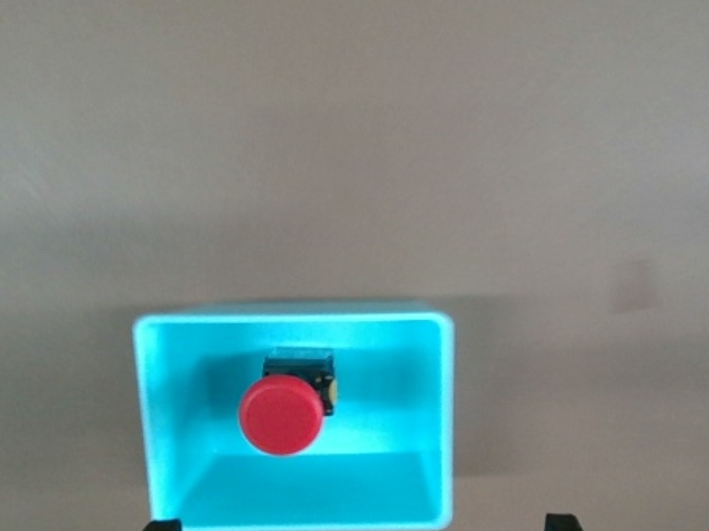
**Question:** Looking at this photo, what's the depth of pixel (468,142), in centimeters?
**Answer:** 33.6 cm.

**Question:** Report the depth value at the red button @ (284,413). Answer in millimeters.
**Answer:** 276 mm.

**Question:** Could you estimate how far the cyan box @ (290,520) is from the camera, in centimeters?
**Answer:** 29.9 cm.

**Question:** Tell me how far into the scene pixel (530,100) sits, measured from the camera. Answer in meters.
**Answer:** 0.330 m.

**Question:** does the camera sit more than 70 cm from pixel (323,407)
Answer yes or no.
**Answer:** No.

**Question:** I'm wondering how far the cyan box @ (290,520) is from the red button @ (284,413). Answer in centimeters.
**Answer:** 6.4 cm.

